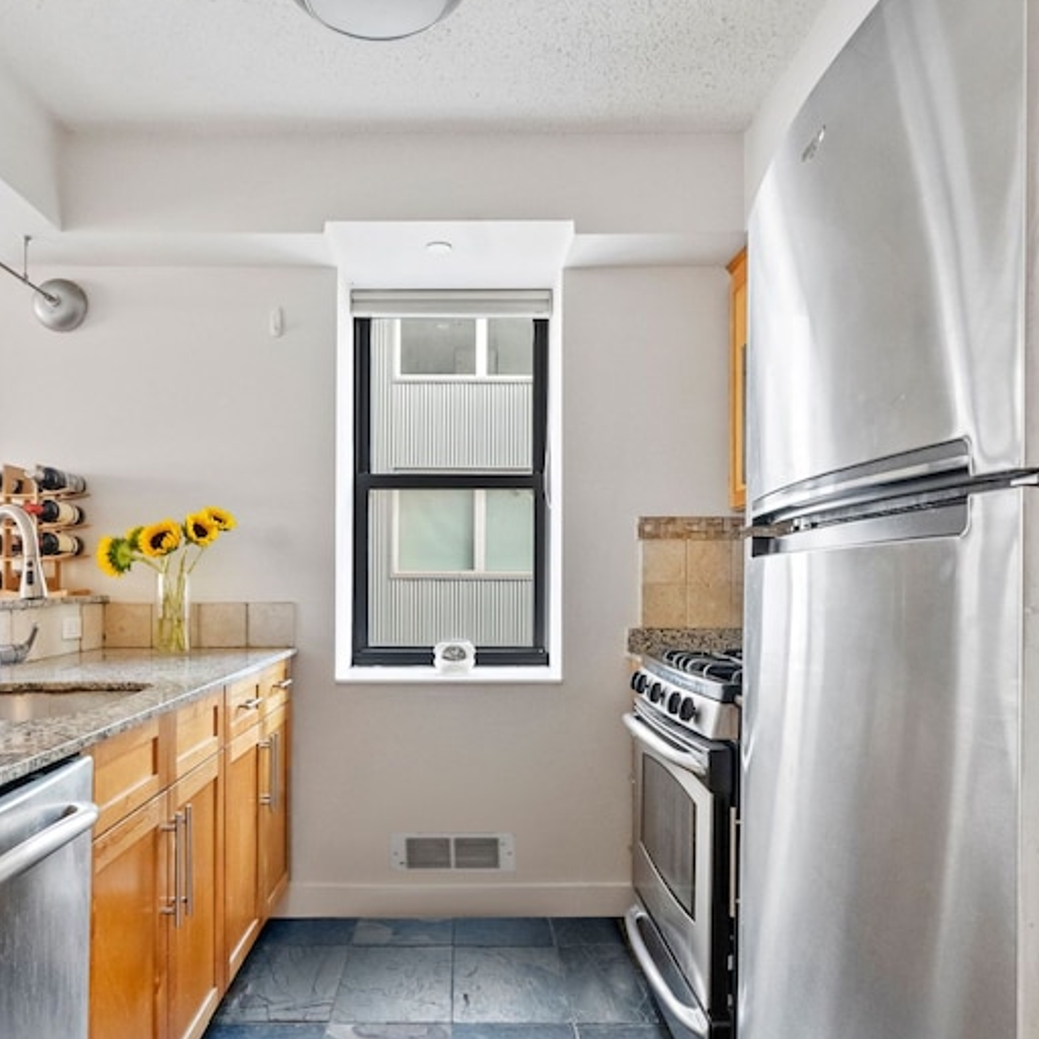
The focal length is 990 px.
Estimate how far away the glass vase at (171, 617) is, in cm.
322.9
